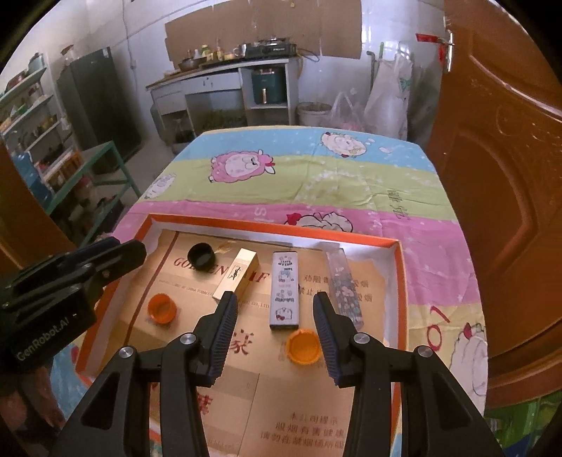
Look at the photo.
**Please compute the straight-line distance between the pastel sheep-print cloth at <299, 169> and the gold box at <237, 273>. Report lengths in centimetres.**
20.7 centimeters

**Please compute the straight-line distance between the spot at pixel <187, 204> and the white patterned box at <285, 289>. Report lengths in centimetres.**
20.4 centimeters

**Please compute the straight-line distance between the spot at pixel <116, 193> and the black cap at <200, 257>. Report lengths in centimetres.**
168.2 centimeters

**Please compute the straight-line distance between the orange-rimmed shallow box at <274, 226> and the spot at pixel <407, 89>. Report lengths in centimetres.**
124.4 centimeters

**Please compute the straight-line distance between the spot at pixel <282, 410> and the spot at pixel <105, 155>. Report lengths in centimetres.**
266.4 centimeters

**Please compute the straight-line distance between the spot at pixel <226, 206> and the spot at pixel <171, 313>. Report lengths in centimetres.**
16.1 centimeters

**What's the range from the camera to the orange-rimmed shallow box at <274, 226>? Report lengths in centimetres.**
21.8 centimeters

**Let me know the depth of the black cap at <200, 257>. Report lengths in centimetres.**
23.0 centimeters

